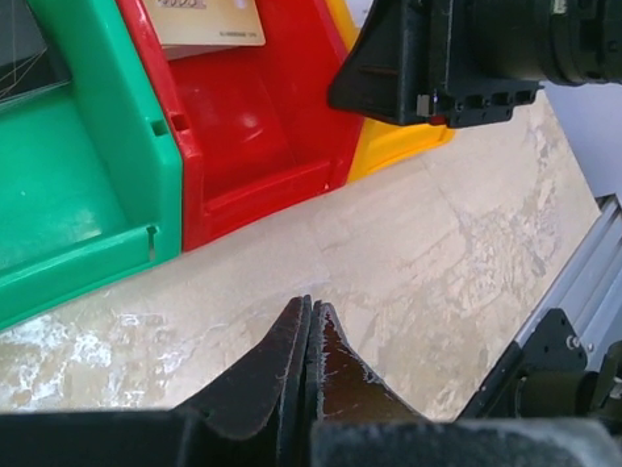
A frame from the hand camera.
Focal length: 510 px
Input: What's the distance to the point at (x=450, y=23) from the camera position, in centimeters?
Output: Looks like 20.2 centimeters.
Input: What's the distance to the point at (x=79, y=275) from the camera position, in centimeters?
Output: Looks like 23.5 centimeters.
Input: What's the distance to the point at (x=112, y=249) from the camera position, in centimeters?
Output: Looks like 23.8 centimeters.
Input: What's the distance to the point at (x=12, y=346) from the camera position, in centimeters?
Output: Looks like 25.4 centimeters.
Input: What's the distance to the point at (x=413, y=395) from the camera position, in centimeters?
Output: Looks like 38.4 centimeters.
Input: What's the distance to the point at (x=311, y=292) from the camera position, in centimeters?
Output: Looks like 34.9 centimeters.
